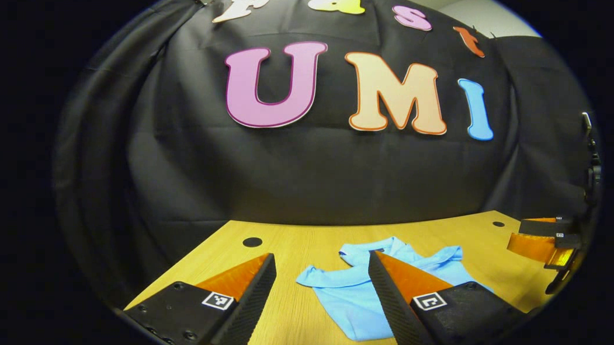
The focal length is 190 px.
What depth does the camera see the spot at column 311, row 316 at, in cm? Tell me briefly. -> In this image, the depth of the spot at column 311, row 316 is roughly 19.5 cm.
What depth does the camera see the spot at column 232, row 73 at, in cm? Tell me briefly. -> In this image, the depth of the spot at column 232, row 73 is roughly 48.5 cm.
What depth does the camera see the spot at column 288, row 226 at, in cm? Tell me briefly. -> In this image, the depth of the spot at column 288, row 226 is roughly 54.9 cm.
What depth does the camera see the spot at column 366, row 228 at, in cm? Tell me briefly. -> In this image, the depth of the spot at column 366, row 228 is roughly 52.1 cm.
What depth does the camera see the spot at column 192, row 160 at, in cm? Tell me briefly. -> In this image, the depth of the spot at column 192, row 160 is roughly 53.8 cm.
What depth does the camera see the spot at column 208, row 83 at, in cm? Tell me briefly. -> In this image, the depth of the spot at column 208, row 83 is roughly 48.8 cm.
